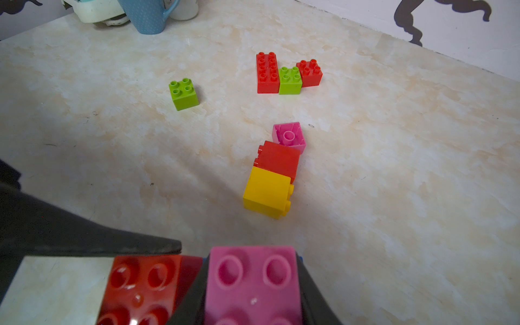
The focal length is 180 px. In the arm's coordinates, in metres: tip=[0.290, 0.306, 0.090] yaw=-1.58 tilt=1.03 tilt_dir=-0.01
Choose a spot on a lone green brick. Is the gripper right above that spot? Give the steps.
Lone green brick: pixel (183, 94)
Spot straight below the gripper: (254, 260)
Offset right in the picture ≈ -0.096 m
Offset up in the picture ≈ 0.187 m
Picture right, in the arm's axes = (cos(yaw), sin(yaw)) = (cos(-1.58), sin(-1.58)) = (-0.009, -1.000)
Picture up, in the arm's axes = (-sin(yaw), cos(yaw)) = (1.000, -0.009)
Move = offset right × picture right + offset up × picture up = -0.096 × (-0.009, -1.000) + 0.187 × (1.000, -0.009) = (0.188, 0.094) m
New position = tip + move = (0.290, 0.306) + (0.188, 0.094) = (0.478, 0.400) m
Distance to move = √(0.188² + 0.094²) = 0.210 m
Lined up (within 0.02 m)? 0.210 ≥ 0.02, so no
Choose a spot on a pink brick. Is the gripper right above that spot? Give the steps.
Pink brick: pixel (253, 283)
Spot straight below the gripper: (254, 260)
Offset right in the picture ≈ -0.001 m
Offset up in the picture ≈ -0.009 m
Picture right, in the arm's axes = (cos(yaw), sin(yaw)) = (cos(-1.58), sin(-1.58)) = (-0.009, -1.000)
Picture up, in the arm's axes = (-sin(yaw), cos(yaw)) = (1.000, -0.009)
Move = offset right × picture right + offset up × picture up = -0.001 × (-0.009, -1.000) + (-0.009) × (1.000, -0.009) = (-0.009, 0.001) m
New position = tip + move = (0.290, 0.306) + (-0.009, 0.001) = (0.281, 0.307) m
Distance to move = √((-0.009)² + 0.001²) = 0.009 m
Lined up (within 0.02 m)? 0.009 < 0.02, so yes
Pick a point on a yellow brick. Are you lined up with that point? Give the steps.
Yellow brick: pixel (266, 191)
Spot straight below the gripper: (254, 260)
Offset right in the picture ≈ 0.010 m
Offset up in the picture ≈ 0.057 m
Picture right, in the arm's axes = (cos(yaw), sin(yaw)) = (cos(-1.58), sin(-1.58)) = (-0.009, -1.000)
Picture up, in the arm's axes = (-sin(yaw), cos(yaw)) = (1.000, -0.009)
Move = offset right × picture right + offset up × picture up = 0.010 × (-0.009, -1.000) + 0.057 × (1.000, -0.009) = (0.057, -0.011) m
New position = tip + move = (0.290, 0.306) + (0.057, -0.011) = (0.347, 0.295) m
Distance to move = √(0.057² + (-0.011)²) = 0.058 m
Lined up (within 0.02 m)? 0.058 ≥ 0.02, so no
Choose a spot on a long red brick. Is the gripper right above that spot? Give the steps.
Long red brick: pixel (266, 73)
Spot straight below the gripper: (254, 260)
Offset right in the picture ≈ 0.016 m
Offset up in the picture ≈ 0.233 m
Picture right, in the arm's axes = (cos(yaw), sin(yaw)) = (cos(-1.58), sin(-1.58)) = (-0.009, -1.000)
Picture up, in the arm's axes = (-sin(yaw), cos(yaw)) = (1.000, -0.009)
Move = offset right × picture right + offset up × picture up = 0.016 × (-0.009, -1.000) + 0.233 × (1.000, -0.009) = (0.233, -0.018) m
New position = tip + move = (0.290, 0.306) + (0.233, -0.018) = (0.523, 0.288) m
Distance to move = √(0.233² + (-0.018)²) = 0.234 m
Lined up (within 0.02 m)? 0.234 ≥ 0.02, so no
